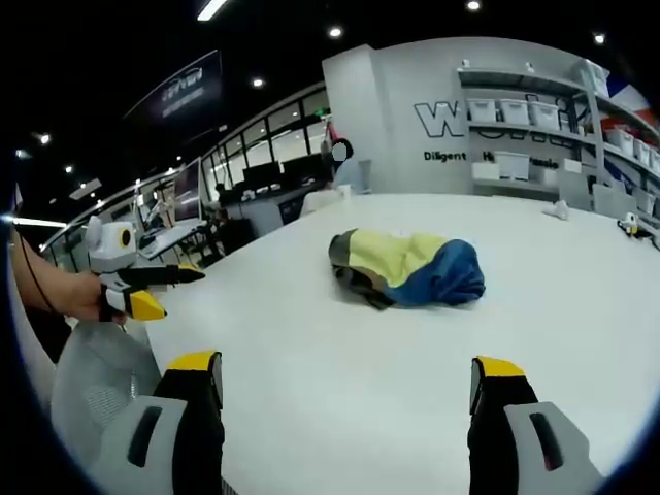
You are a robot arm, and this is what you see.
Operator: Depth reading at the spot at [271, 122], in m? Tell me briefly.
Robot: 3.82 metres or so.
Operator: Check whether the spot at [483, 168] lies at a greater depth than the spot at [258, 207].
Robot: no
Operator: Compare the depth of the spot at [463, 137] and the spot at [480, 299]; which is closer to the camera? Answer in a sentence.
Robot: The spot at [480, 299] sits closer.
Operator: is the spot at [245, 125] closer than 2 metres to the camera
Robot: no
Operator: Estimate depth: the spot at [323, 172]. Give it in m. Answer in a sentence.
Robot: It's roughly 2.77 metres from the lens.
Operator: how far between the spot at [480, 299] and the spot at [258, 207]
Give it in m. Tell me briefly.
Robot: Best guess: 2.53 metres.
